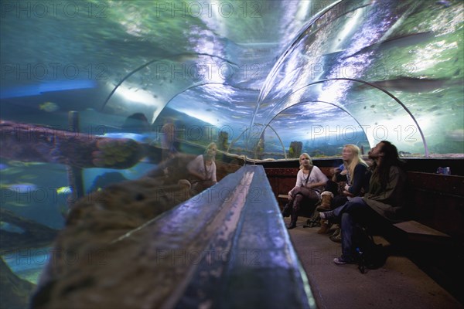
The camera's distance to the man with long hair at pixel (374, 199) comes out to 285 centimetres.
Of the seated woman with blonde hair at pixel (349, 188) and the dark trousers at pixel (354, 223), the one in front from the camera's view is the dark trousers.
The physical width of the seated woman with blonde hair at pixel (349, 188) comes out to 49 centimetres.
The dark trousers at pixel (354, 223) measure 46 centimetres across.
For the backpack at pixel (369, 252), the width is 29 centimetres.
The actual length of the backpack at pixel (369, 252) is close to 43 centimetres.
